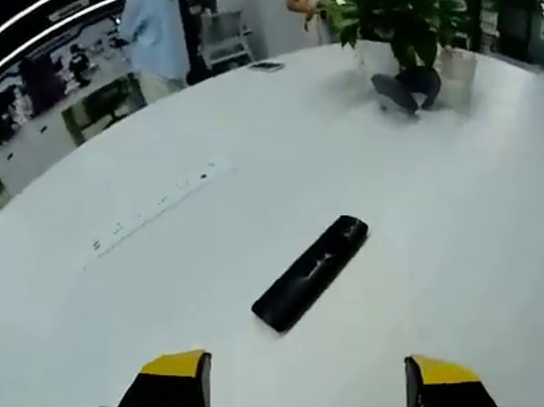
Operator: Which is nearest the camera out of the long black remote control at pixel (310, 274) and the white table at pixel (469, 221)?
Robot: Closer: the long black remote control
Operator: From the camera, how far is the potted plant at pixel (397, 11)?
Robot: I'd say 45.0cm.
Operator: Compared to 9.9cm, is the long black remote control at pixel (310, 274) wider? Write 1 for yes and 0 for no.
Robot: 0
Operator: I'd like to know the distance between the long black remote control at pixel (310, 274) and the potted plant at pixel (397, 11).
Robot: Just about 55.1cm.
